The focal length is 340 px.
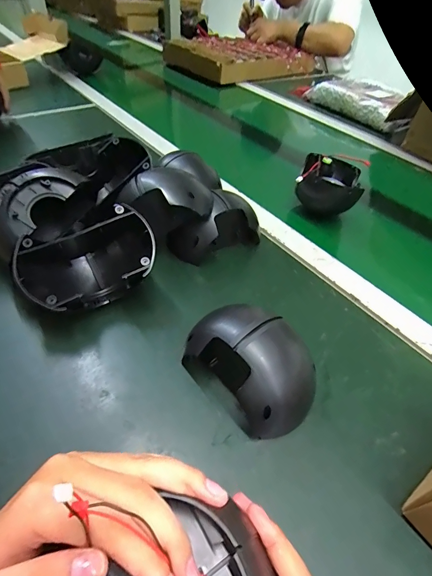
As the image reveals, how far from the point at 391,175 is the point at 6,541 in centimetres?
90.3

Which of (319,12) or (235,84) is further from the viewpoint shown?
(319,12)

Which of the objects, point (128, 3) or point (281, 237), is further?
point (128, 3)

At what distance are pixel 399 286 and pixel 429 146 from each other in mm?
347

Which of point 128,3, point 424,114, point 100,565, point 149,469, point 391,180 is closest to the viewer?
point 100,565

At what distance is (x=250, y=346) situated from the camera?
278 mm

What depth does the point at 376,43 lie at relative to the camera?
1283mm

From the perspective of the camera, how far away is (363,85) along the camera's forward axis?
94.7 centimetres

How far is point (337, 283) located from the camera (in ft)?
1.419

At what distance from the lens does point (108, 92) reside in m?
1.034

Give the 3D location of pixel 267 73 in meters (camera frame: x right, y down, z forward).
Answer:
(0.165, -0.684, 1.072)

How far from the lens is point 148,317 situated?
0.377 m

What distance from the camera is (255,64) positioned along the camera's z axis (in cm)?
104.0

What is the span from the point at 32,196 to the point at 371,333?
1.305 feet

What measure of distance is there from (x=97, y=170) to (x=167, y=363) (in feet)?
0.986

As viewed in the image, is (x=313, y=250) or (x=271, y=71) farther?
(x=271, y=71)

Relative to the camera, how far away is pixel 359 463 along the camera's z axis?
0.284 metres

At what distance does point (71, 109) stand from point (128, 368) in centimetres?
72.8

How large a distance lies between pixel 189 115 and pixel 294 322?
1189 millimetres

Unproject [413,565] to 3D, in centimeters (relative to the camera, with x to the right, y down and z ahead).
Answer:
(13.9, 19.4, 23.6)

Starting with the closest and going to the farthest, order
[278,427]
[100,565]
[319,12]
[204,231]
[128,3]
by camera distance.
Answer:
[100,565] < [278,427] < [204,231] < [319,12] < [128,3]

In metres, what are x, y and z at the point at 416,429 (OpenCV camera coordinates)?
(0.181, 0.127, 0.303)

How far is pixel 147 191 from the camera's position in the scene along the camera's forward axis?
387 mm
